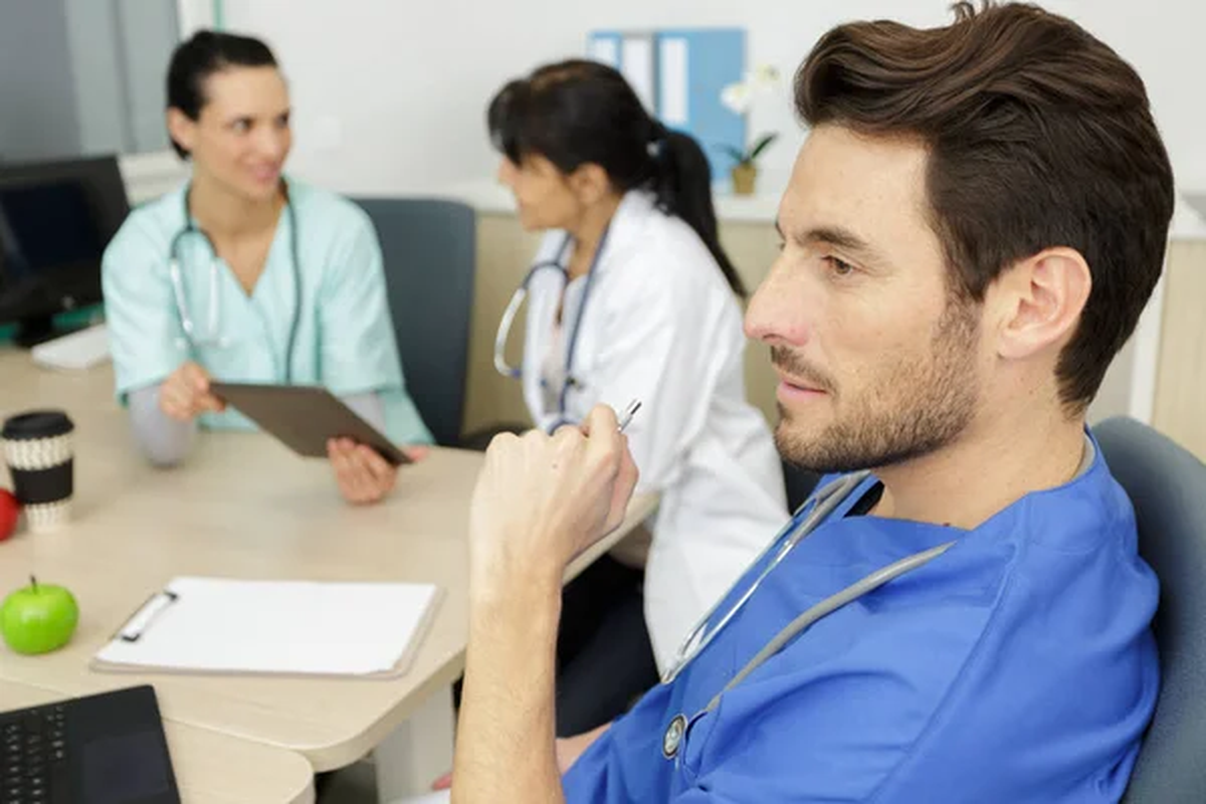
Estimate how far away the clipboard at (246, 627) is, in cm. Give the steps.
Opposite edges: (126, 622), (426, 631)
Actual size ≈ 31.0 cm
Apparent size = √((426 − 126)² + (631 − 622)²) = 300 px
Focal length ≈ 1210 px
Depth = focal length × actual size / apparent size = 1210 × 31.0 / 300 = 125.0 cm
